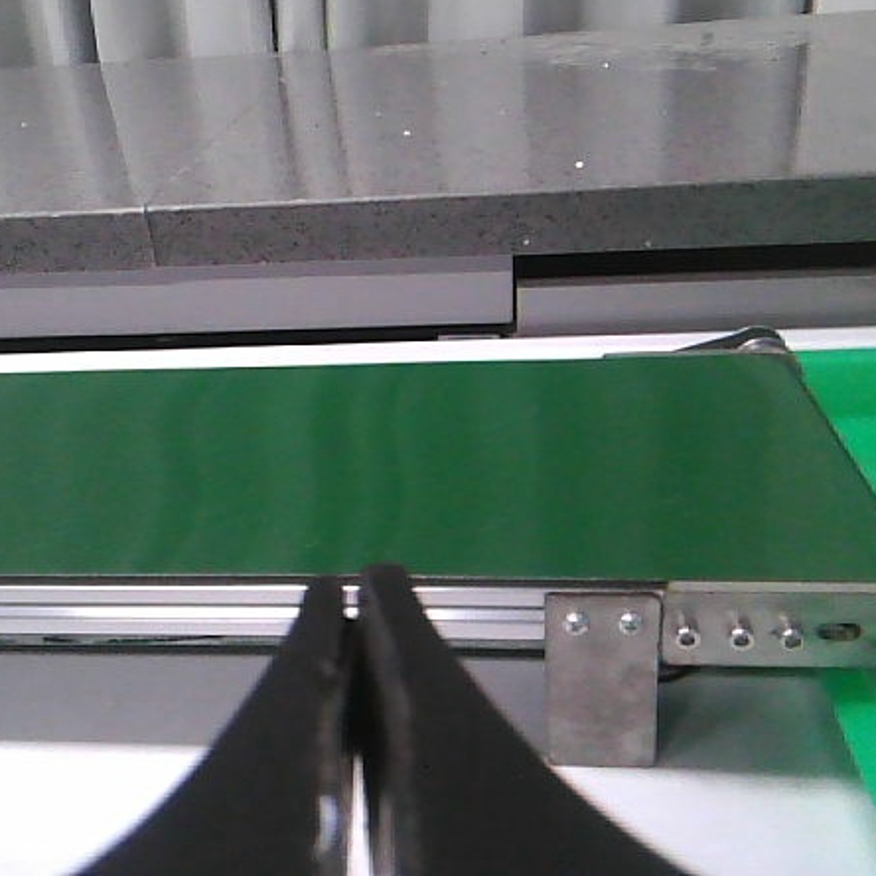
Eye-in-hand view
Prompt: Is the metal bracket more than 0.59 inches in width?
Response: Yes.

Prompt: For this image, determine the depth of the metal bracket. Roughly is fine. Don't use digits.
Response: Twelve inches.

